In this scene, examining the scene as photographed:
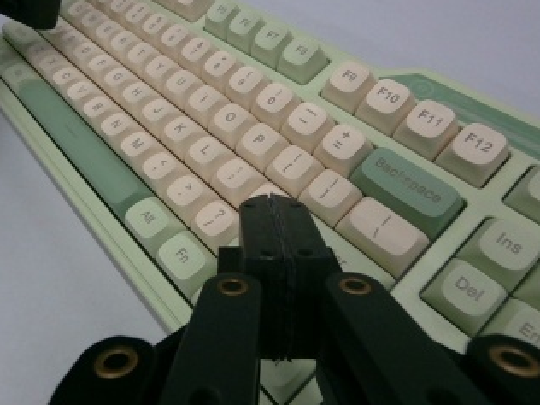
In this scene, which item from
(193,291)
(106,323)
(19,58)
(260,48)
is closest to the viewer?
(193,291)

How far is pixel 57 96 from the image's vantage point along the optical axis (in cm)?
19.4

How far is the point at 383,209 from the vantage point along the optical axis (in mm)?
134

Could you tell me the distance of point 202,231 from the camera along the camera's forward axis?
140mm

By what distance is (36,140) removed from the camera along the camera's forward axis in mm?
183

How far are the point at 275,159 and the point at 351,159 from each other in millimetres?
29

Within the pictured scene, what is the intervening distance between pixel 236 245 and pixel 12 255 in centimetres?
12.3

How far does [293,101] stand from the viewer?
0.162 meters

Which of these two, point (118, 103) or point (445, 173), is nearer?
point (445, 173)

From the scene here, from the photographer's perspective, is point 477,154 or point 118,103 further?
point 118,103

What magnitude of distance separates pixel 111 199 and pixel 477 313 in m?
0.139

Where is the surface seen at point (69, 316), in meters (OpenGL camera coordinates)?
(-0.089, -0.051, -0.156)

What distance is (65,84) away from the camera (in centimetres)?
19.3

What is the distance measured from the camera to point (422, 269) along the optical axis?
12.9 cm

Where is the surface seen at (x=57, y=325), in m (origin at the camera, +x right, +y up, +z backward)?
(-0.093, -0.054, -0.155)

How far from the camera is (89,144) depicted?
170mm

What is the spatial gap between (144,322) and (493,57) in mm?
224

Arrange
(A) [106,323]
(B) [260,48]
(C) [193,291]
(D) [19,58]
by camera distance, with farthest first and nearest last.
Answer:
(D) [19,58] → (B) [260,48] → (A) [106,323] → (C) [193,291]

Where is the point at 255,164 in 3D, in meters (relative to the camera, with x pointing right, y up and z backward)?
(-0.006, 0.016, -0.157)

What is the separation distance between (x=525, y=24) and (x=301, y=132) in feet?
0.537

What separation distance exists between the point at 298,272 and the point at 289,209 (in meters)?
0.024

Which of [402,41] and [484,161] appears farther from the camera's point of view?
[402,41]

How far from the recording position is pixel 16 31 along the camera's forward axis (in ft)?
0.746
